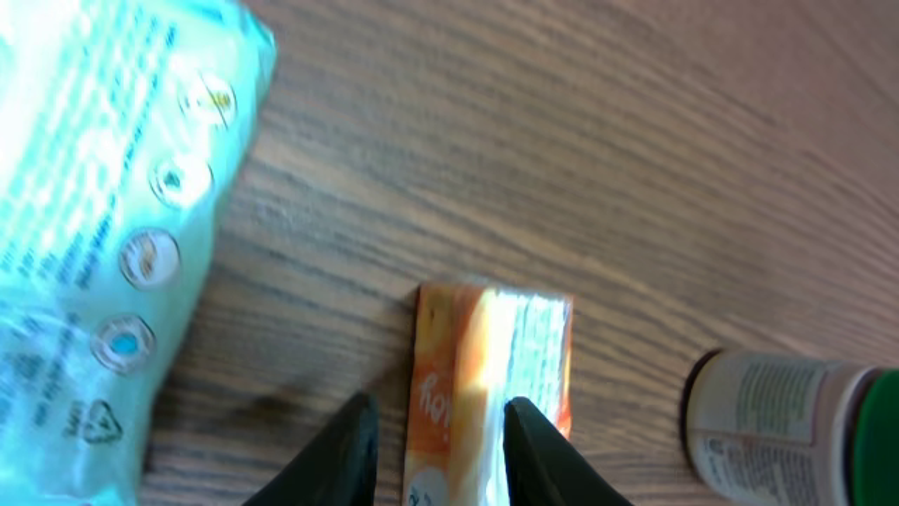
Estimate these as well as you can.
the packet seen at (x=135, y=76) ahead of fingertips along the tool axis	32 millimeters.
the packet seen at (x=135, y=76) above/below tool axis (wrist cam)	65 millimeters up.
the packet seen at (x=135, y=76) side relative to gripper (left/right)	Left.
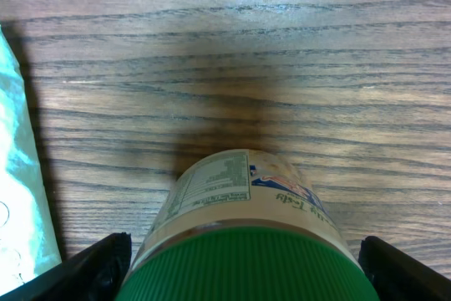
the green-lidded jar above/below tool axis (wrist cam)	31 millimeters up.
